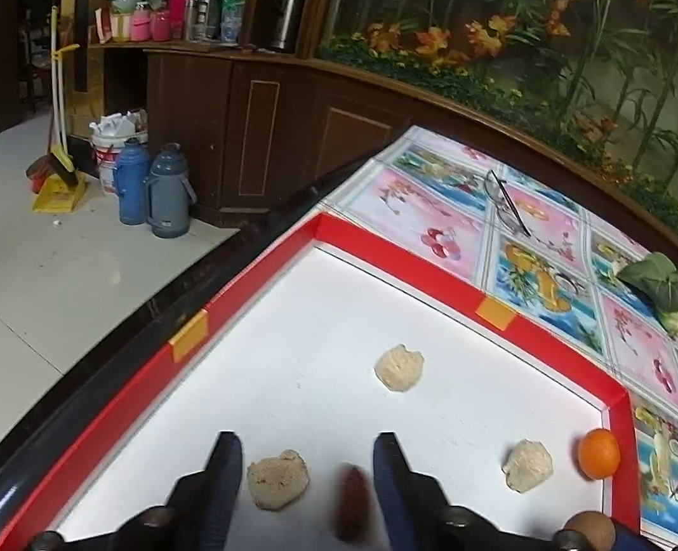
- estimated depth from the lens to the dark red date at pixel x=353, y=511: 13.3 centimeters
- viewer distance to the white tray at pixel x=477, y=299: 23.4 centimeters
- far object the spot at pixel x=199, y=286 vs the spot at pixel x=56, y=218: The spot at pixel x=56, y=218
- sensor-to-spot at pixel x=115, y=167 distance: 126.0 centimeters
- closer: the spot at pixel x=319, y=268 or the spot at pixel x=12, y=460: The spot at pixel x=12, y=460
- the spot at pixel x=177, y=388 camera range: 15.4 centimeters
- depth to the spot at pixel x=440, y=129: 114.2 centimeters
